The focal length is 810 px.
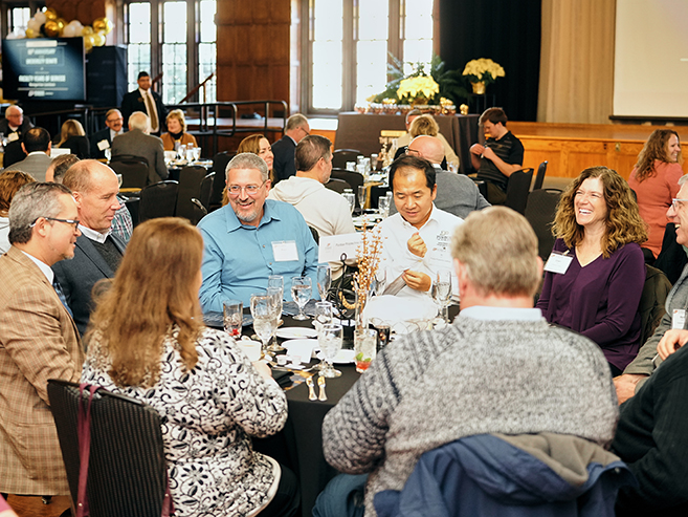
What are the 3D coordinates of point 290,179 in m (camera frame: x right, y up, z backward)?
(-0.34, 0.51, -5.23)

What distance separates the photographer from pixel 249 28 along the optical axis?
1640cm

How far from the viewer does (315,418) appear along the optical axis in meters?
2.42

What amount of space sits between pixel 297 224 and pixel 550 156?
8.26 metres

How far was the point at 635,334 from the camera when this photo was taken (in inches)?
133

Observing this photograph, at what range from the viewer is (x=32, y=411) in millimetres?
2586

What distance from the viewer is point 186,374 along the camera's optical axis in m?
2.03

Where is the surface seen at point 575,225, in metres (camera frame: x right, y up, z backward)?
(1.01, 0.14, -3.53)

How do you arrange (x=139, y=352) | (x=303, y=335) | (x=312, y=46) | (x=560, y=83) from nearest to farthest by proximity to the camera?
(x=139, y=352) < (x=303, y=335) < (x=560, y=83) < (x=312, y=46)

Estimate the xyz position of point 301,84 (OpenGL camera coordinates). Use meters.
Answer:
(-0.89, 3.59, -16.75)

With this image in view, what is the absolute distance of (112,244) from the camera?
3.61 m

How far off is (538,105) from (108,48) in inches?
348

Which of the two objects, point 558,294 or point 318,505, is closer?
point 318,505

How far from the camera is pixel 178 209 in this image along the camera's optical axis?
7509 millimetres

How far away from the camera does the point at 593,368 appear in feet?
5.58

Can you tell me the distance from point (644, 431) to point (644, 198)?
434 cm

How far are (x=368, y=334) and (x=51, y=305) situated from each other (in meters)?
1.03

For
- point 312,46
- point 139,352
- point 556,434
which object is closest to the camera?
point 556,434

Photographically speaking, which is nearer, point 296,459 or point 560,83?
point 296,459

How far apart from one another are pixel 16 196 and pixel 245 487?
1.29 m

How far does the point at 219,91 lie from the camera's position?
55.4ft

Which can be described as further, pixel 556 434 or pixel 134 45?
pixel 134 45

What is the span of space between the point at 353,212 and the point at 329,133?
7.87 meters
